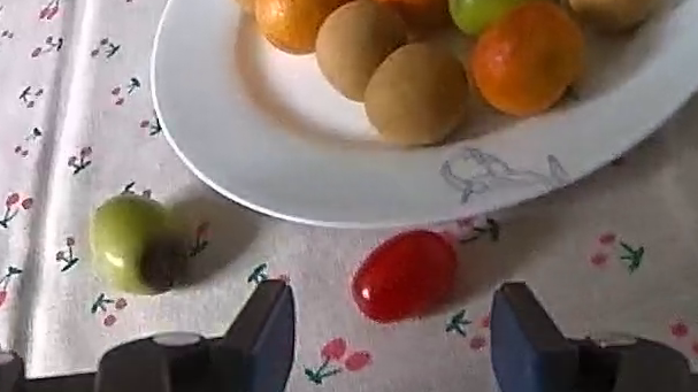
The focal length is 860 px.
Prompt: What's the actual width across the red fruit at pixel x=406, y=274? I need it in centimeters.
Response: 2.8 centimeters.

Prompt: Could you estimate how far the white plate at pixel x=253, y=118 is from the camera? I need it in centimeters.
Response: 26.6 centimeters.

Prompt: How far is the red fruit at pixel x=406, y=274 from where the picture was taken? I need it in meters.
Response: 0.206 meters.

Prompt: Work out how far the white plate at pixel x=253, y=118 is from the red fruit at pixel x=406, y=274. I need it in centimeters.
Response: 8.4 centimeters.

